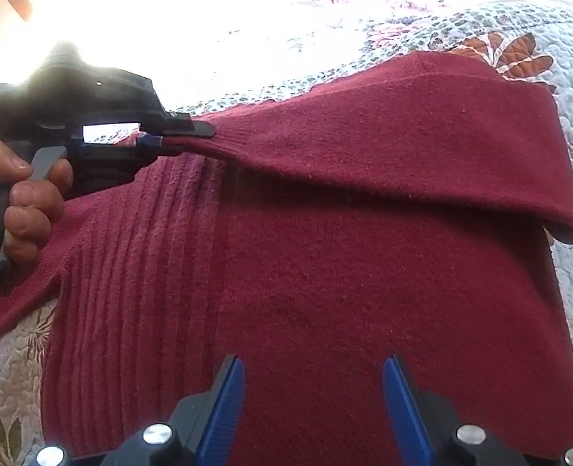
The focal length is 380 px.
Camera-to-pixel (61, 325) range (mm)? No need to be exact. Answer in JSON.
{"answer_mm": 319}
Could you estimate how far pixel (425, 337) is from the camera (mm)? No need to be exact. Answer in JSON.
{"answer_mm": 200}
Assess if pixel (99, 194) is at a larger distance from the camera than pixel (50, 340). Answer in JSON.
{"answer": true}
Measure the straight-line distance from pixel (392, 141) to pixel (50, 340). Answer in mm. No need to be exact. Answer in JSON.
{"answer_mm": 367}
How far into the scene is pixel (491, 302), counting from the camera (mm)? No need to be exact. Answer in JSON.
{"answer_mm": 202}
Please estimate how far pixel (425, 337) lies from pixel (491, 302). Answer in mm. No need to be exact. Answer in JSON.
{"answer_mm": 49}
